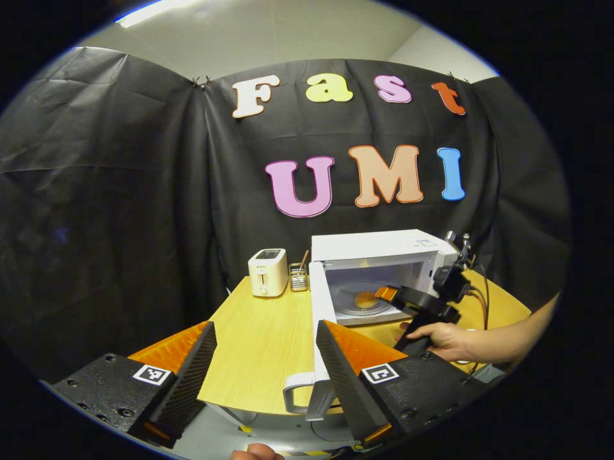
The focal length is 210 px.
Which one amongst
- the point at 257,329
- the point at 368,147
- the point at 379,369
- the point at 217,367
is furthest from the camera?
the point at 368,147

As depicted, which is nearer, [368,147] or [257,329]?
[257,329]

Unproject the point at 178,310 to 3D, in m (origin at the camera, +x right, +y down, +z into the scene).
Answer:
(-0.467, 0.350, 0.596)

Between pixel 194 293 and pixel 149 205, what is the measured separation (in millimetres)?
491

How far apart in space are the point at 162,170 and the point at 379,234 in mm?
825

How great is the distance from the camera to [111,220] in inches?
14.86

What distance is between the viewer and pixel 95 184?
0.31 metres

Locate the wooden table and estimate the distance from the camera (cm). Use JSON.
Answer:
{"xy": [254, 345], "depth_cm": 45.1}

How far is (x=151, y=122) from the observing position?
19.91 inches

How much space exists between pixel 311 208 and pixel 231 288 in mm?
636

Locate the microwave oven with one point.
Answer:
(378, 268)

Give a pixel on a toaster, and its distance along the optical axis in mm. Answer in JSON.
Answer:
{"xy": [268, 272], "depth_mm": 711}

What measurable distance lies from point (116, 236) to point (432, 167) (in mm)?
1268

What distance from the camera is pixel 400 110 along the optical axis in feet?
2.52

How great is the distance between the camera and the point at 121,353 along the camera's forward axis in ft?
0.96

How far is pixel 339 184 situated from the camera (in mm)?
879

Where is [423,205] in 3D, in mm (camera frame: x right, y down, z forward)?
(556, -130, 845)

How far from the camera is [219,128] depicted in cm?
85.5

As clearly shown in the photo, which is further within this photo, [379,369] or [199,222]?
[199,222]

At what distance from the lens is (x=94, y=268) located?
0.981ft
